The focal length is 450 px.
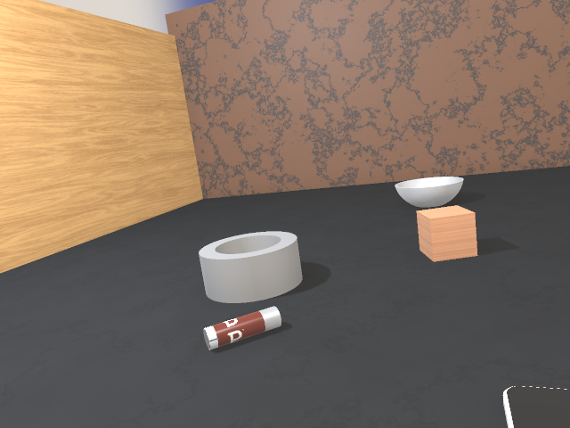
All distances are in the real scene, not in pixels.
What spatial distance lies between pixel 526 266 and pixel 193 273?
395 mm

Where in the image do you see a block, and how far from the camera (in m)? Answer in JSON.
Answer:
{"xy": [447, 233], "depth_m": 0.500}

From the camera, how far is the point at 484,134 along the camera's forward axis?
1071 millimetres

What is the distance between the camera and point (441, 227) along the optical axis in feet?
1.636

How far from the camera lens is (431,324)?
1.178 feet

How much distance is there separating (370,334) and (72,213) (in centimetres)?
75.1

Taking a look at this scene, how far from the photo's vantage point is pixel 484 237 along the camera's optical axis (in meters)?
0.570

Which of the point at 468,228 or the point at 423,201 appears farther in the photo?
the point at 423,201

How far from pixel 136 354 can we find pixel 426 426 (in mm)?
245

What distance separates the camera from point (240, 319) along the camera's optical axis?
376 millimetres

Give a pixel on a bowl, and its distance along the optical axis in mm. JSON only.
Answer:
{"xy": [429, 193], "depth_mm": 763}

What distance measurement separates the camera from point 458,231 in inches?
19.67

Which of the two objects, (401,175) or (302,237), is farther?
(401,175)

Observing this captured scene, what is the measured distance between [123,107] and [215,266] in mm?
747

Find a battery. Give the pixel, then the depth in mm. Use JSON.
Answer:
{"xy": [241, 327], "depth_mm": 372}

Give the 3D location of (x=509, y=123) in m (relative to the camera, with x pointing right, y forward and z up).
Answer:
(0.529, 1.047, 0.213)

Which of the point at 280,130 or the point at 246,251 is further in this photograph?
the point at 280,130

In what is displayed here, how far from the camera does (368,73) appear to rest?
113.1cm

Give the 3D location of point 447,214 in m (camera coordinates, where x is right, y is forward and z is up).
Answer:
(0.185, 0.506, -0.001)

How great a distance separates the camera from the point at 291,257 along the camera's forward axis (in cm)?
48.1
